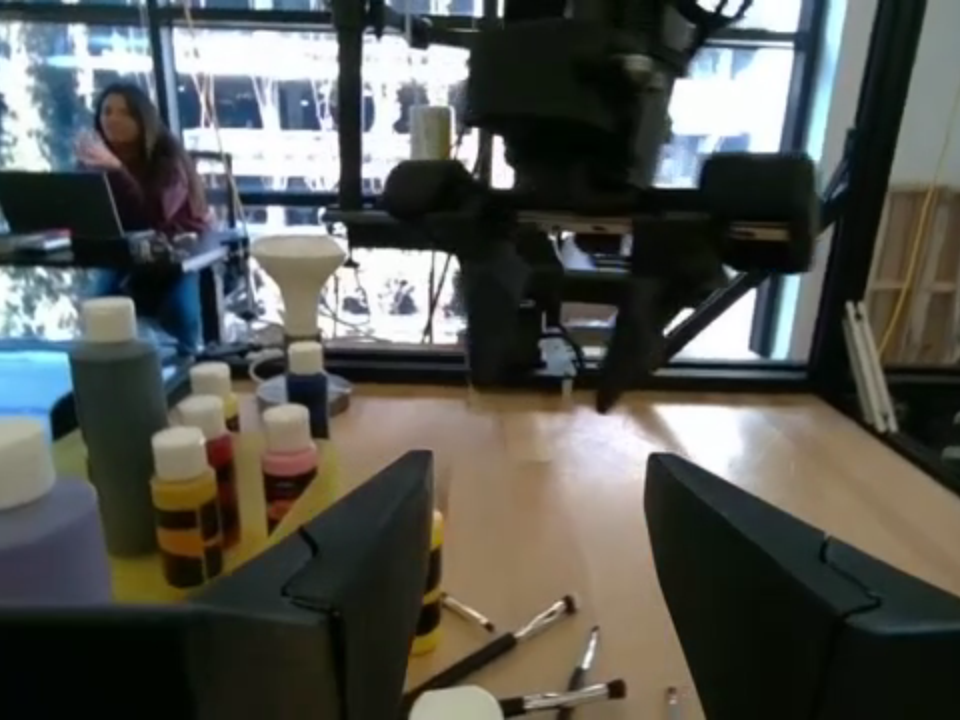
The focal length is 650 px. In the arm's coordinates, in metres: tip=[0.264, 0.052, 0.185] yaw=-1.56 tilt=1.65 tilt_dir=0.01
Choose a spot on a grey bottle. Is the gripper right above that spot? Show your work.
Grey bottle: pixel (123, 417)
Going straight down, the gripper lands: below the picture
Error right in the picture ≈ -0.220 m
Error up in the picture ≈ 0.264 m
Picture right, in the arm's axes = (cos(yaw), sin(yaw)) = (cos(-1.56), sin(-1.56)) = (0.011, -1.000)
Picture up, in the arm's axes = (-sin(yaw), cos(yaw)) = (1.000, 0.011)
Move = error right · picture right + error up · picture up = -0.220 · (0.011, -1.000) + 0.264 · (1.000, 0.011) = (0.262, 0.223) m
Target = tip + move = (0.264, 0.052) + (0.262, 0.223) = (0.526, 0.275) m
Length of the move = √(0.262² + 0.223²) = 0.344 m
Lined up (within 0.02 m)? 0.344 ≥ 0.02, so no
